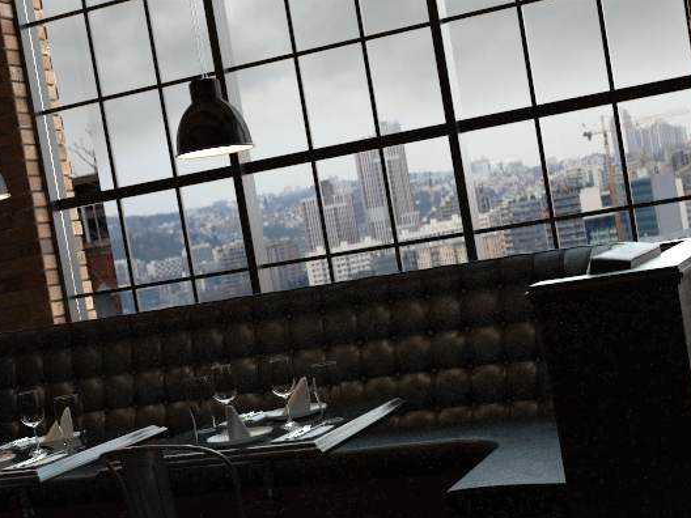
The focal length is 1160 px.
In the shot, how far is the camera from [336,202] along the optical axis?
6.15 m

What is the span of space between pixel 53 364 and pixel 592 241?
287cm

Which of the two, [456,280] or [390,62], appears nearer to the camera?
[456,280]

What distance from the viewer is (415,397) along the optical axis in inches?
210

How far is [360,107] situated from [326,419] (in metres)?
2.37

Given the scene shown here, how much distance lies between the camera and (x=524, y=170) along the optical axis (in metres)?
5.75

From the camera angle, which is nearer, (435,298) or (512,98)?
(435,298)

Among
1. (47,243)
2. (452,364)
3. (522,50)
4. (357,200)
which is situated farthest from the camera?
(47,243)

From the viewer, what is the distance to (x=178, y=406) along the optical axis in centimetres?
585

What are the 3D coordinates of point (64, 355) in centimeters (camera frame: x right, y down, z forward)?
(-147, 51, 617)

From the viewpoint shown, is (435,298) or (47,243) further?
(47,243)

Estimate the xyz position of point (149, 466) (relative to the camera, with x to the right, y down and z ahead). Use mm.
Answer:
(-607, 646, 3633)

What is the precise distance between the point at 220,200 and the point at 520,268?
1959 mm

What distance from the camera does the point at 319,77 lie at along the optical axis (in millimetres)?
6137

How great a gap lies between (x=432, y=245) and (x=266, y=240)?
948mm

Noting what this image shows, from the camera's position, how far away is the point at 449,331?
5.32 m

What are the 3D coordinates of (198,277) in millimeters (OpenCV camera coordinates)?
(-813, 107, 6491)

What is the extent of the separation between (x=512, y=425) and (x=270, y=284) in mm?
1954

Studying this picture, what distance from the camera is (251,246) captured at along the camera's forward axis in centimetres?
627

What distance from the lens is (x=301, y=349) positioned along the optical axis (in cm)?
562

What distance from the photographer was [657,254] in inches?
163

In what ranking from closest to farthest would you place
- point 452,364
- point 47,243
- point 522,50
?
point 452,364
point 522,50
point 47,243

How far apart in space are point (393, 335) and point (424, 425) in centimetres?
46
